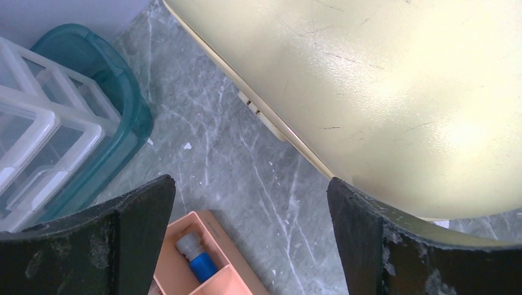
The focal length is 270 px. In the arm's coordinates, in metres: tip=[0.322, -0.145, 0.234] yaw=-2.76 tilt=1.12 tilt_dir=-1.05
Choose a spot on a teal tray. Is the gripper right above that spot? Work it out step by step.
Teal tray: pixel (69, 45)
Spot straight below the gripper: (300, 196)
Error right in the picture ≈ -0.351 m
Error up in the picture ≈ 0.231 m
Picture right, in the arm's axes = (cos(yaw), sin(yaw)) = (cos(-2.76), sin(-2.76)) = (-0.928, -0.372)
Picture up, in the arm's axes = (-sin(yaw), cos(yaw)) = (0.372, -0.928)
Move = error right × picture right + error up × picture up = -0.351 × (-0.928, -0.372) + 0.231 × (0.372, -0.928) = (0.412, -0.084) m
New position = tip + move = (0.322, -0.145) + (0.412, -0.084) = (0.734, -0.229) m
Length of the move = √(0.412² + (-0.084)²) = 0.420 m
Lined up (within 0.02 m)? 0.420 ≥ 0.02, so no
